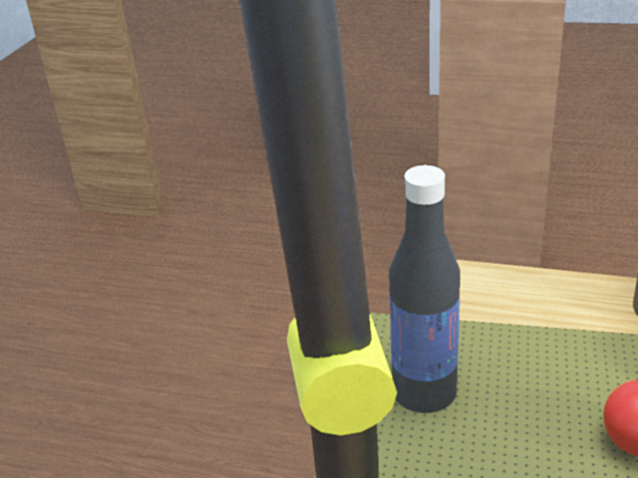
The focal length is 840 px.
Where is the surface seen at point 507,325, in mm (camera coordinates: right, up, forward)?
(191, -87, 851)

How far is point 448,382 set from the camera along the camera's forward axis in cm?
74.8

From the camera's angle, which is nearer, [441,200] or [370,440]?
[370,440]

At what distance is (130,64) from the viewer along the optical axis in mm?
2433

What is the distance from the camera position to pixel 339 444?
56.4cm

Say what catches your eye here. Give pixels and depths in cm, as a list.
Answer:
- bottle (425,300): 68.6 cm

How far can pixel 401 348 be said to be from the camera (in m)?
0.73

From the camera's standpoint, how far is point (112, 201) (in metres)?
2.73

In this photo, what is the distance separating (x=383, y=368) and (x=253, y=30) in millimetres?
226

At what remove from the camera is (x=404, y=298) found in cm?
69.4

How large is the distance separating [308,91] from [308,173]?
4.7cm

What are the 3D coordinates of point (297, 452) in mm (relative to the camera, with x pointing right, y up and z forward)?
(-48, -474, 1867)

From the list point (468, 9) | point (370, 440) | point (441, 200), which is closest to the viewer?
point (370, 440)

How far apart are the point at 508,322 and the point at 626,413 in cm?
19.7

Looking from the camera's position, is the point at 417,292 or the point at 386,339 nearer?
the point at 417,292

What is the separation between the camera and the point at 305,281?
1.603 ft

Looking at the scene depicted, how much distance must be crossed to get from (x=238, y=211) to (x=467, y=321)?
1.90 m

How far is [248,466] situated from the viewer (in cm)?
184.4
